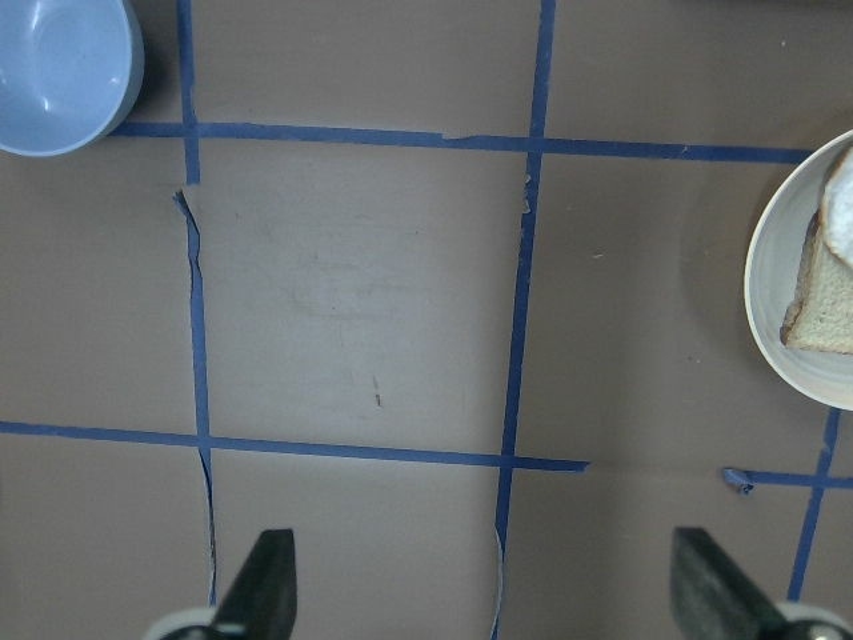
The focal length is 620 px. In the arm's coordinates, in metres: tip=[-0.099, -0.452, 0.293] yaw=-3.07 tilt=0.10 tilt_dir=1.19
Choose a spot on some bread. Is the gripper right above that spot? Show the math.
Bread: at (819, 316)
Where the gripper would land: (467, 317)
Offset right in the image ~ 0.240 m
Offset up in the image ~ 0.001 m
Image right, in the arm's axes = (cos(yaw), sin(yaw)) = (cos(-3.07), sin(-3.07)) = (-0.997, -0.072)
Image up, in the arm's axes = (-sin(yaw), cos(yaw)) = (0.072, -0.997)
Move = offset right * image right + offset up * image up = 0.240 * (-0.997, -0.072) + 0.001 * (0.072, -0.997) = (-0.239, -0.018) m
New position = tip + move = (-0.099, -0.452) + (-0.239, -0.018) = (-0.338, -0.470) m
Distance to move = sqrt((-0.239)**2 + (-0.018)**2) = 0.240 m
Lined up (within 0.02 m)? 0.240 >= 0.02, so no
